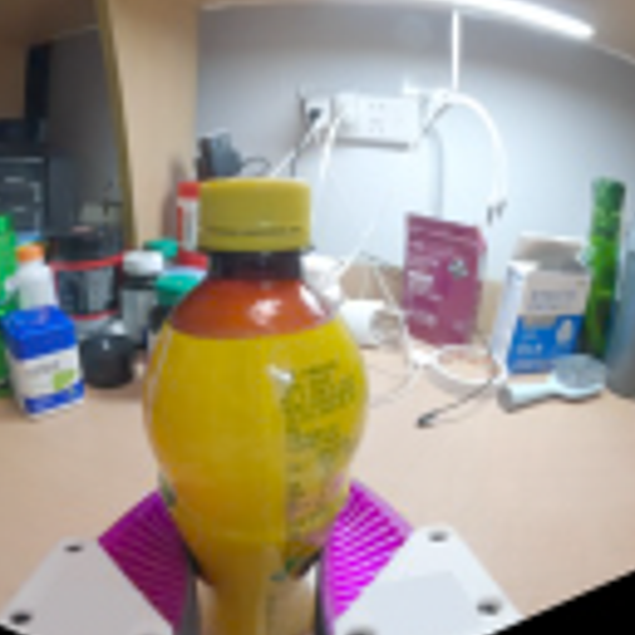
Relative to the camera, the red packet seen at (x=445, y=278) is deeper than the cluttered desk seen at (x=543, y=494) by 22.8 centimeters.
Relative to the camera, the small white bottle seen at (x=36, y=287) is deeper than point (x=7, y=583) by 21.8 centimeters.
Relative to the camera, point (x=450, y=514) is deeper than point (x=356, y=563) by 18.8 centimeters.
